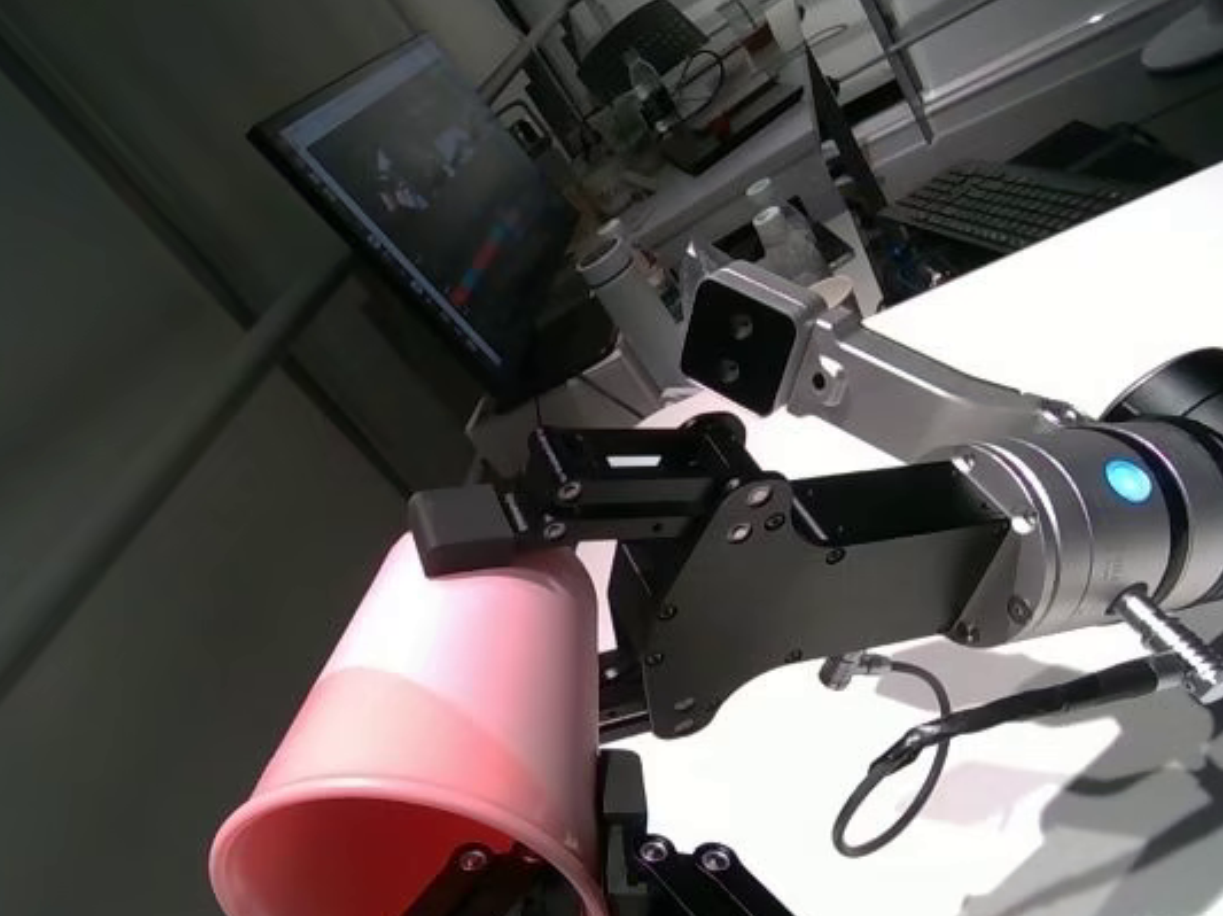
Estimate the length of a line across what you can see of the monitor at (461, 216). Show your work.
Real size ≈ 38.3 cm
Edges: (334, 83), (545, 305)
Size in pixels = √((545 - 334)² + (305 - 83)²) = 306 px
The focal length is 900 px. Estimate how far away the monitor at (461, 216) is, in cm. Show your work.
Depth = focal length · real size / size in pixels = 900 · 38.3 / 306 = 112.6 cm
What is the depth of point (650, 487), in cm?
19.1
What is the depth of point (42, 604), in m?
0.671
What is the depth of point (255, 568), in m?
1.156
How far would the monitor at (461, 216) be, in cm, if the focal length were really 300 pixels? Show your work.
Depth = focal length · real size / size in pixels = 300 · 38.3 / 306 = 37.5 cm
